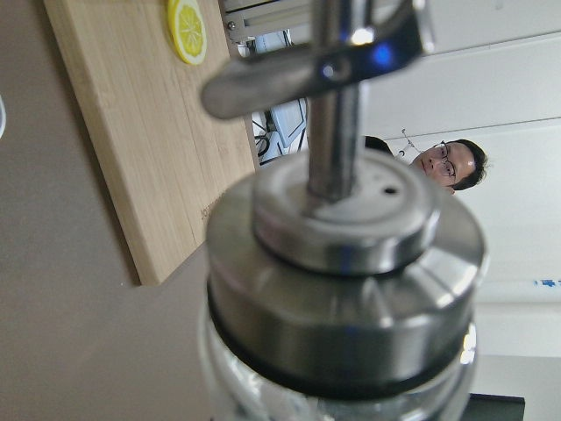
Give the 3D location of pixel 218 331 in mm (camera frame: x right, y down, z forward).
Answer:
(-21, 42, 138)

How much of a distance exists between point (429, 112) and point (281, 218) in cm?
230.0

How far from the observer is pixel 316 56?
10.4cm

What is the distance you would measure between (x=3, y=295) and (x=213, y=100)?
183 mm

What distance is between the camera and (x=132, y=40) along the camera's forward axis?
30.8 cm

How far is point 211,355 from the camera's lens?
0.150 meters

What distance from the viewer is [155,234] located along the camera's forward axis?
31.7cm

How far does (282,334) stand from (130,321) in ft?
0.738

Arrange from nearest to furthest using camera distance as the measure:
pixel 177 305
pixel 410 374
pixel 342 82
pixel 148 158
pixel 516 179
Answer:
pixel 342 82 → pixel 410 374 → pixel 148 158 → pixel 177 305 → pixel 516 179

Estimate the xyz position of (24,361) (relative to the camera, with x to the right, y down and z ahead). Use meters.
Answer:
(-0.142, 0.084, 0.223)

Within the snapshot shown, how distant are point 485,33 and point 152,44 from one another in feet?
7.033

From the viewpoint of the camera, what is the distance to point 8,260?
0.219 meters

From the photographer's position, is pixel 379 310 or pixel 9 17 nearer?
pixel 379 310

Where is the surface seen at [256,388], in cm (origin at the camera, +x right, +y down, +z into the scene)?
(-0.9, 6.5, 14.7)

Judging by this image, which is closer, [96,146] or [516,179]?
[96,146]

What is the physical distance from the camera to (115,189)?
0.292 metres

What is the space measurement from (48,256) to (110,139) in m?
0.087

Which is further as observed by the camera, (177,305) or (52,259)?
(177,305)

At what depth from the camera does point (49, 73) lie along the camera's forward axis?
25.4 centimetres

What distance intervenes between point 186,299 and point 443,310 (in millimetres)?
296

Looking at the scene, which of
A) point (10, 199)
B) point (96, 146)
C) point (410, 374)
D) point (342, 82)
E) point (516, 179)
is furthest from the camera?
point (516, 179)

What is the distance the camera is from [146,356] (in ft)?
1.052

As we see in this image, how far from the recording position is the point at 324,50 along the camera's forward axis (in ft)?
0.342
